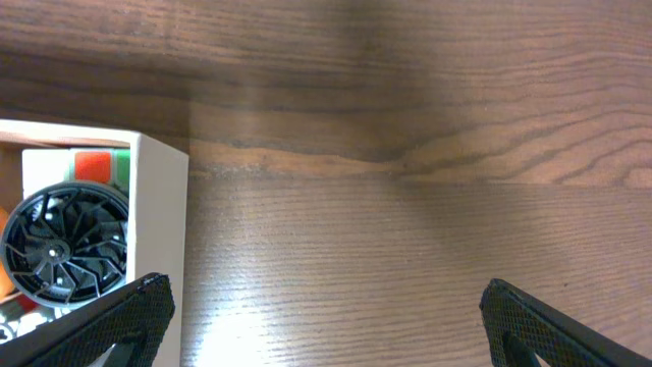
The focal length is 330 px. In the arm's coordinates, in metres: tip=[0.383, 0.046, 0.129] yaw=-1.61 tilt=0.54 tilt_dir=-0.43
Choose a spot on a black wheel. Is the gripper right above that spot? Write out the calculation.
Black wheel: at (64, 236)
Spot straight below the gripper: (278, 245)
Error right in the picture: about -0.094 m
Error up in the picture: about 0.015 m
Picture right, in the arm's axes = (cos(yaw), sin(yaw)) = (cos(-1.61), sin(-1.61)) = (-0.039, -0.999)
Picture up, in the arm's axes = (-sin(yaw), cos(yaw)) = (0.999, -0.039)
Move = error right * picture right + error up * picture up = -0.094 * (-0.039, -0.999) + 0.015 * (0.999, -0.039) = (0.019, 0.093) m
Goal = tip + move = (0.383, 0.046) + (0.019, 0.093) = (0.402, 0.139) m
Distance to move = sqrt(0.019^2 + 0.093^2) = 0.095 m
Lined up (within 0.02 m)? 0.095 >= 0.02, so no
